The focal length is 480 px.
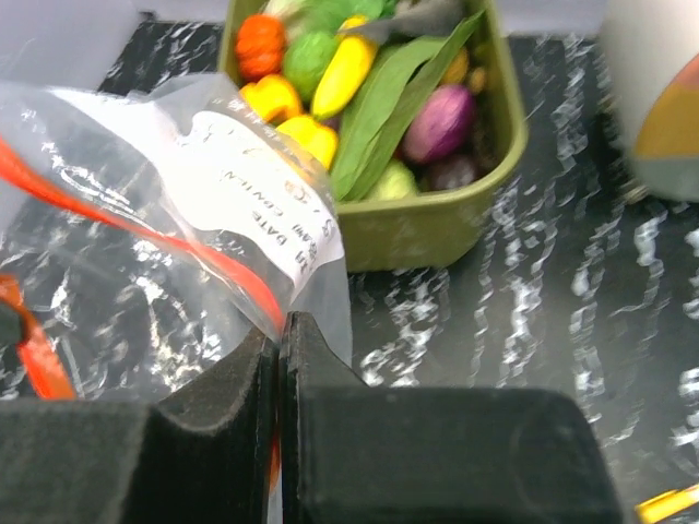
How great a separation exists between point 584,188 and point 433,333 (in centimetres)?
24.1

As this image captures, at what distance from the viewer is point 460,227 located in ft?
1.430

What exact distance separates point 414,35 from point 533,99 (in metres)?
0.222

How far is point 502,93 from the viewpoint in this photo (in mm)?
427

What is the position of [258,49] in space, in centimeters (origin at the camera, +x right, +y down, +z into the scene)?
(-9.7, -22.6, 49.8)

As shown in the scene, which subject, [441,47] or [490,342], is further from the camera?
[490,342]

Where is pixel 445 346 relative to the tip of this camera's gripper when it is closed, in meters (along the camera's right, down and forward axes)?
(0.118, 0.068, 0.343)

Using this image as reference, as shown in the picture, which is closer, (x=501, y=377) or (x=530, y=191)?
(x=501, y=377)

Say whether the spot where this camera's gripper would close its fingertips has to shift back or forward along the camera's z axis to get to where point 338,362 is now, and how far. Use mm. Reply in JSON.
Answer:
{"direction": "back", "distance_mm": 48}

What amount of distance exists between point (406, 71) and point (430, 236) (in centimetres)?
14.7

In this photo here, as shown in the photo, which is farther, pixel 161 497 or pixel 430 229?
pixel 430 229

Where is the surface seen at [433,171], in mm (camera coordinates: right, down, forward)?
(77, -83, 448)

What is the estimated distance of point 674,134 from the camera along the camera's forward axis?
424 mm

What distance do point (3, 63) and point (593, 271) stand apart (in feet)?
2.653

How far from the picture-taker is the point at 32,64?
673mm

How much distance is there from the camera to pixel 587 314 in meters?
0.487

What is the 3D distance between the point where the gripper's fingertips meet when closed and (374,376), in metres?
0.355

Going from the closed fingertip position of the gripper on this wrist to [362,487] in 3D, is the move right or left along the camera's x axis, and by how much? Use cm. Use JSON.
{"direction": "right", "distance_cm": 2.2}

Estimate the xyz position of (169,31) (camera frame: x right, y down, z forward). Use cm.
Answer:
(-31.5, -40.5, 80.5)

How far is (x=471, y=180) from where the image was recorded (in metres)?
0.428

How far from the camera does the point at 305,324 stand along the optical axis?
0.126m

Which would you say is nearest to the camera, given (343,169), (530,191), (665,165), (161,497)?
(161,497)

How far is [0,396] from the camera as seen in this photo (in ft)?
1.744

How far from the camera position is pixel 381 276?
53.6cm

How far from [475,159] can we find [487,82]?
0.096 metres

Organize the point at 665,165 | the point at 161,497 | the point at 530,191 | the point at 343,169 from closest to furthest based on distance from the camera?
1. the point at 161,497
2. the point at 343,169
3. the point at 665,165
4. the point at 530,191

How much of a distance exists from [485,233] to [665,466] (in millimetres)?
267
